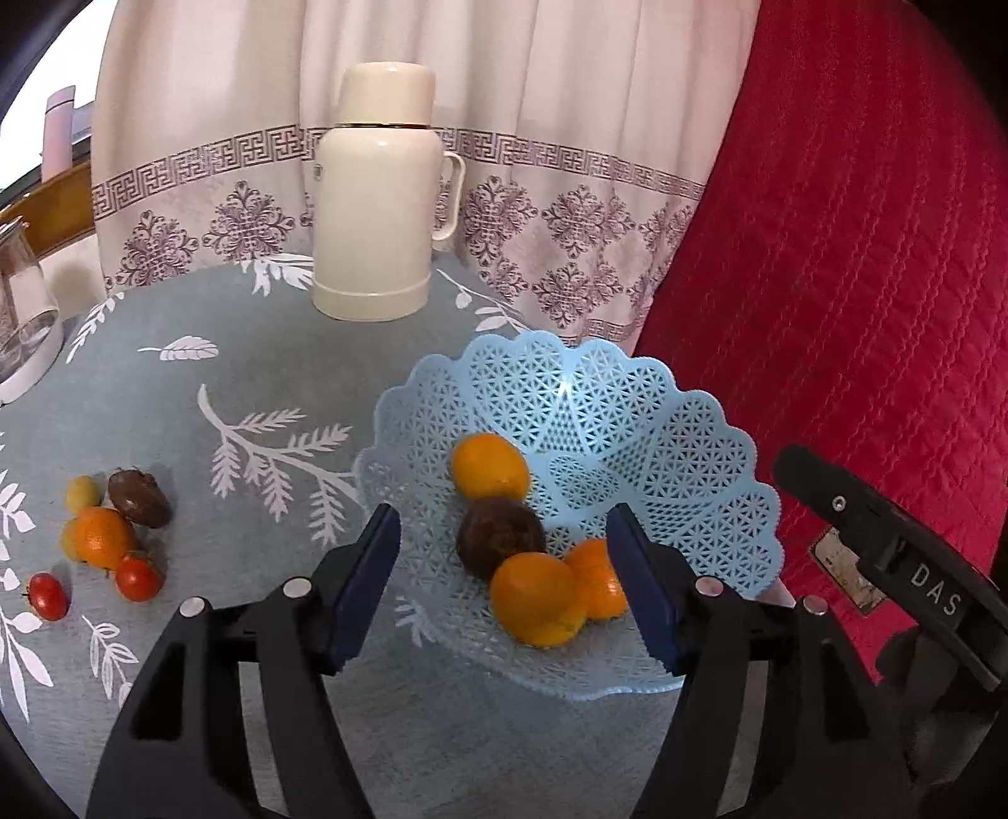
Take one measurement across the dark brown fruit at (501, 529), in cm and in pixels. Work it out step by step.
Physical size ≈ 3.9 cm
Opposite edges: (458, 554), (533, 512)
Apparent size = √((533 − 458)² + (554 − 512)²) = 86 px
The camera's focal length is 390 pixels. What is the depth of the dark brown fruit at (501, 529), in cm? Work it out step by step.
Distance from the camera = focal length × physical size ÷ apparent size = 390 × 3.9 ÷ 86 = 17.7 cm
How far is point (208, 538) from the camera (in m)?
0.156
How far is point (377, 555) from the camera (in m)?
0.092
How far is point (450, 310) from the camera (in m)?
0.371
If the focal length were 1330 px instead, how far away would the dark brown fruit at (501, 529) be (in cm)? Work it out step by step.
Distance from the camera = focal length × physical size ÷ apparent size = 1330 × 3.9 ÷ 86 = 60.3 cm
